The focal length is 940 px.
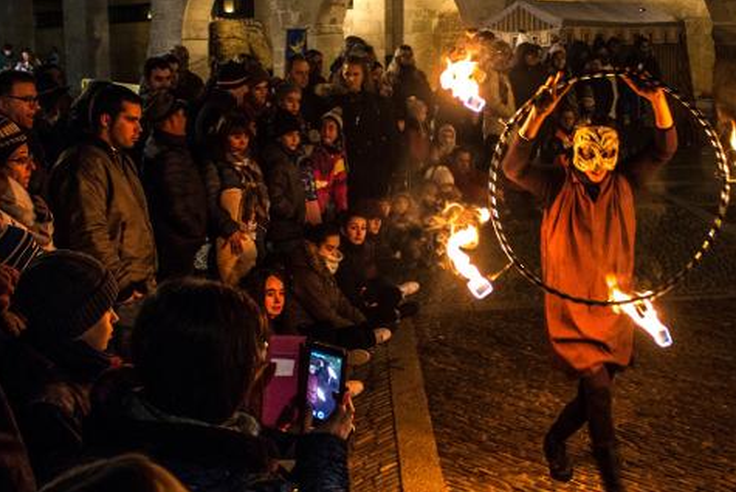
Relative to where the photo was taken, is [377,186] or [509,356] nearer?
[509,356]

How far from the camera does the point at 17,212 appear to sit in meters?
4.59

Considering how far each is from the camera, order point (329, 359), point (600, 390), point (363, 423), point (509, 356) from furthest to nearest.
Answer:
point (509, 356)
point (363, 423)
point (600, 390)
point (329, 359)

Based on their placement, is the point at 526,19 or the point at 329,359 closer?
the point at 329,359

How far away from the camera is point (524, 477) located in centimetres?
509

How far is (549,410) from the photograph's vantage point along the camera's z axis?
19.7 ft

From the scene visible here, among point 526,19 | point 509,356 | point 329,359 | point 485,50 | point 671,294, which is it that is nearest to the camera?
point 329,359

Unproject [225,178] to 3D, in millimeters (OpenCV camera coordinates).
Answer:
(-994, -470, 6495)

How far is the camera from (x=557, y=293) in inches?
191

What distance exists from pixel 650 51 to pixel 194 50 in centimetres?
1353

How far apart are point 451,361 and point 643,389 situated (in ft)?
4.66

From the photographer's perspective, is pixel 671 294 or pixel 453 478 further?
pixel 671 294

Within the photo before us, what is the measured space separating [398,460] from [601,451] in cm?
114

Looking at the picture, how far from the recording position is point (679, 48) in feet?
59.3

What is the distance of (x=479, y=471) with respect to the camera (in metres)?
5.20

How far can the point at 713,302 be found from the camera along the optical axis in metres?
8.35

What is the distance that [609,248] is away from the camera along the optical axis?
191 inches

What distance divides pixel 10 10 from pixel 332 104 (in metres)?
27.0

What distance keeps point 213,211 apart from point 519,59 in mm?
7515

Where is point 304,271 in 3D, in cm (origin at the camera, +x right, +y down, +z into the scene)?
(-47, 19, 689)

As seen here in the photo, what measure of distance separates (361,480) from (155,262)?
1760 mm

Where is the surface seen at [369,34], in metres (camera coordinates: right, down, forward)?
(0.04, -5.83, 25.81)

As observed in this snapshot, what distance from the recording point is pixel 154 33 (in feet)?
85.8
